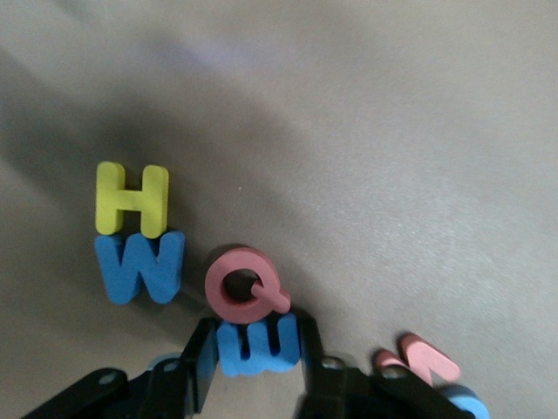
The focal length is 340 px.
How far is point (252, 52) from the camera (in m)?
0.148
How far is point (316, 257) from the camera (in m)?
0.154
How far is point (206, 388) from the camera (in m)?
0.137
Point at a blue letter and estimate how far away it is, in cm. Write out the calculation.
Position in the image: (260, 344)
Endpoints: (256, 322), (262, 372)
Span in pixels = sqrt((262 - 256)**2 + (372 - 322)**2) = 50 px
Real span ~ 2.3 cm
Depth = focal length * real span / span in pixels = 340 * 2.3 / 50 = 15.6 cm
